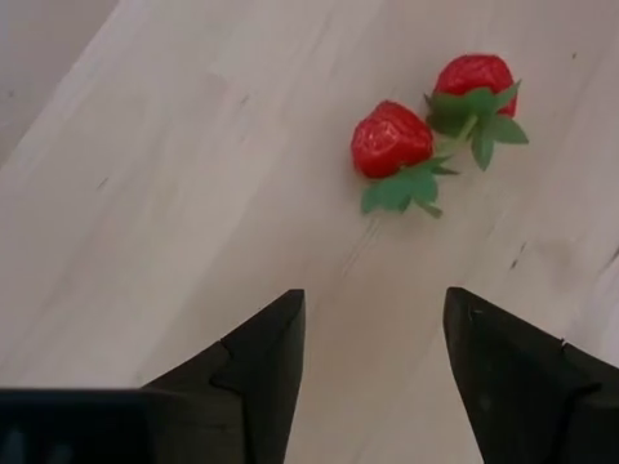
Distance of the point at column 83, row 34 from the lens (meters)?
Answer:
~0.174 m
From this vantage point, how far off is the point at column 141, row 27 (meters)?
Answer:
~0.174 m
Looking at this photo, what's the depth of the point at column 543, row 248 (meters)?
Answer:
~0.172 m
